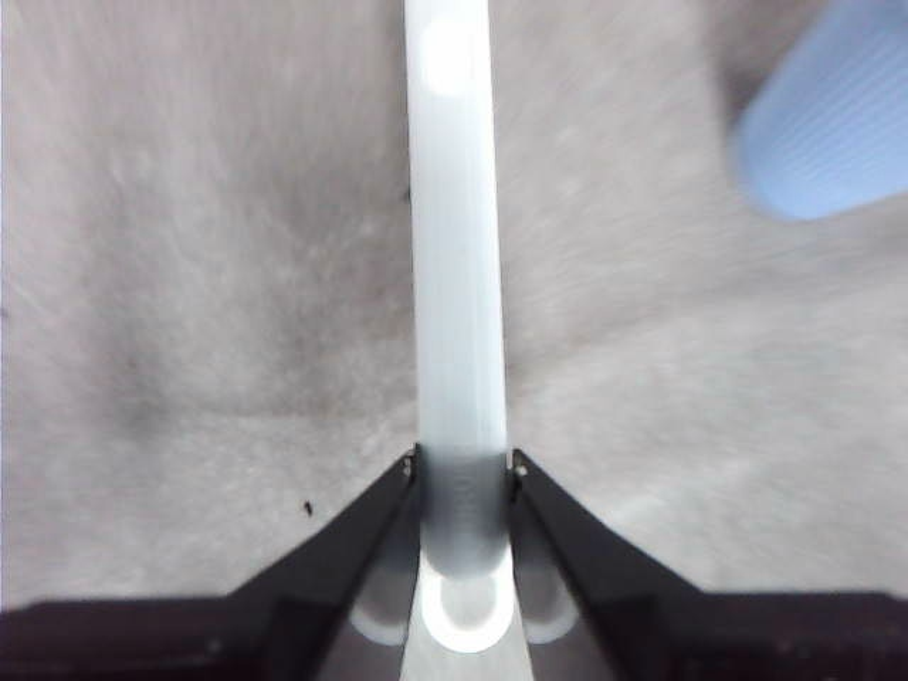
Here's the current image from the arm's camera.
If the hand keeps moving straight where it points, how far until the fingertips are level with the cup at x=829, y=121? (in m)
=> Approx. 0.108 metres.
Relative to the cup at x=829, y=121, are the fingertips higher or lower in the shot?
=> Lower.
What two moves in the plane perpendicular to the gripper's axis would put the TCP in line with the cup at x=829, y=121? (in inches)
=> Right: 4.7 inches, up: 2.6 inches.
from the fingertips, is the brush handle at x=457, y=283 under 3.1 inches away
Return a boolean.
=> True
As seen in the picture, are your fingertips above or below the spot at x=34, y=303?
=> Below.
